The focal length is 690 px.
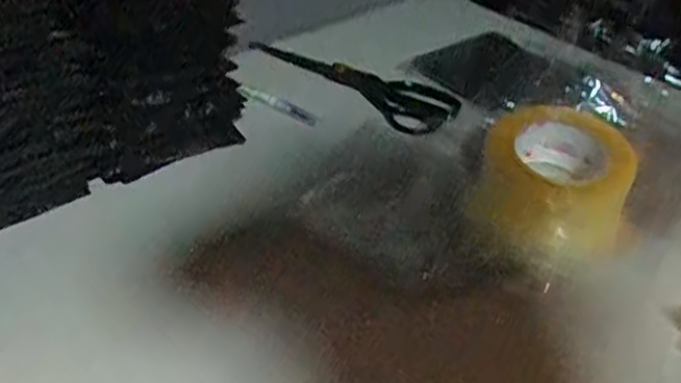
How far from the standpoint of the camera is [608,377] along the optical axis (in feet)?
1.635

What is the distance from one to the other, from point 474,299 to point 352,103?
0.273 m

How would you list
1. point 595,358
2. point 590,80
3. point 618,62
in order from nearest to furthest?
point 595,358 → point 590,80 → point 618,62

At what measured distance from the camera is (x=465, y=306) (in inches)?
21.04

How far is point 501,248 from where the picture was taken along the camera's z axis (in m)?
0.536

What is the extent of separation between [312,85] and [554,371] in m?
0.392

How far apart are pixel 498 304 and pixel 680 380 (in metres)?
0.133

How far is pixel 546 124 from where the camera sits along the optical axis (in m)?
0.605

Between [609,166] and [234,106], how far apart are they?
0.334 m

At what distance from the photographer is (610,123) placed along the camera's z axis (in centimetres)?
64.0

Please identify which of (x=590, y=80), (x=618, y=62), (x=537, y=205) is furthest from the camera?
(x=618, y=62)

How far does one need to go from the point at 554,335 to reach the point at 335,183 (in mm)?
206

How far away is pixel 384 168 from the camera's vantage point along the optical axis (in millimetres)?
680

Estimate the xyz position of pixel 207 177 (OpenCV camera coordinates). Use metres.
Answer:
(-0.121, -0.013, 0.627)

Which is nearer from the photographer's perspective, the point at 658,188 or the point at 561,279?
the point at 561,279

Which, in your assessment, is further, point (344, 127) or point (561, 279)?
point (344, 127)

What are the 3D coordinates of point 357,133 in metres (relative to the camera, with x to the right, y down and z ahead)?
(0.018, -0.059, 0.704)

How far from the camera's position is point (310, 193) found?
1.813ft

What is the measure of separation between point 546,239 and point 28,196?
16.77 inches

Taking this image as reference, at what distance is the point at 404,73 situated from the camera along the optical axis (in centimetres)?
80.6

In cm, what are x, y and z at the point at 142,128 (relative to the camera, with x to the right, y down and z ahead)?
(-16.4, -5.2, 57.0)

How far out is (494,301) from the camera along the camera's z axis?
1.735 ft
